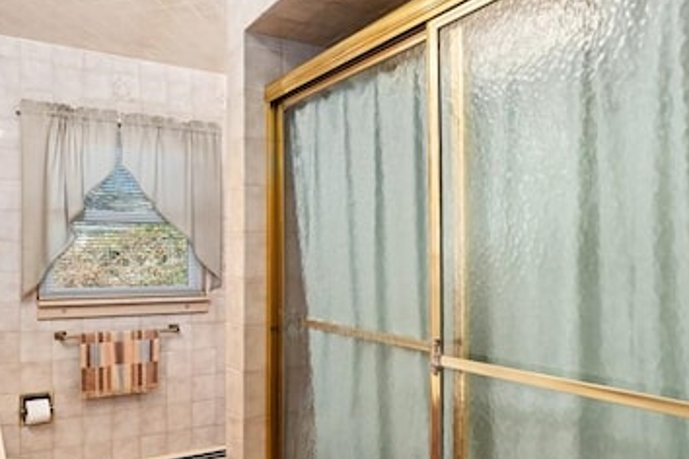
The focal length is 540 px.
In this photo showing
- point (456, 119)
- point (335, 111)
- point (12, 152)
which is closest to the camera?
point (456, 119)

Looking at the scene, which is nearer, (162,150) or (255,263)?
(255,263)

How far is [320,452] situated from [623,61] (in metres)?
1.27

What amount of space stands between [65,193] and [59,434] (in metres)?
1.29

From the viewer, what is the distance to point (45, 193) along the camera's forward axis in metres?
2.59

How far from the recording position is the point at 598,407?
3.24 feet

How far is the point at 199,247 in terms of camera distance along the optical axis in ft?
10.1

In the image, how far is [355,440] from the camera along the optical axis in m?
1.52

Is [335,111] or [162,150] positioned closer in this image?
[335,111]

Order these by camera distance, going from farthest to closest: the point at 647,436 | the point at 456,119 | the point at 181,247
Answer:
1. the point at 181,247
2. the point at 456,119
3. the point at 647,436

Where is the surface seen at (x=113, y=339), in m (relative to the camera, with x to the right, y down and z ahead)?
(-1.26, 0.60, 2.74)

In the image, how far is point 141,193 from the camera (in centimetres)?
294

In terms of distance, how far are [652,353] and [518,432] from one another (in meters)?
0.30

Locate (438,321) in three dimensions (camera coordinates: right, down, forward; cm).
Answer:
(20, 21, 124)

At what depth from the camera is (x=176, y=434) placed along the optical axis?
2995 millimetres

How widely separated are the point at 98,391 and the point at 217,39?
6.41 feet

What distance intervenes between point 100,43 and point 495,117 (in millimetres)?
2316

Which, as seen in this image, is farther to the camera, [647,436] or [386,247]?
[386,247]

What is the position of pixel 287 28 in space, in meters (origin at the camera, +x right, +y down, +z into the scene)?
(-0.20, -0.66, 1.81)

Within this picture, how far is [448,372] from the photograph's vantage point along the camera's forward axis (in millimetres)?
1221

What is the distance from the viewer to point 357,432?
1.51 m

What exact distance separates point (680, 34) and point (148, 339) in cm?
265

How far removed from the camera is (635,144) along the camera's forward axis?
0.97 m
